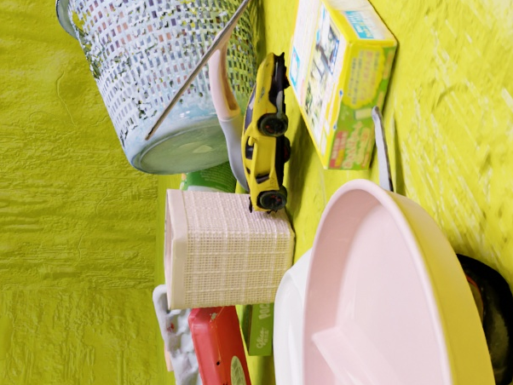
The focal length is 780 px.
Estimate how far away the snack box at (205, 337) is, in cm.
105.7
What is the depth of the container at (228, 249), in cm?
72.8
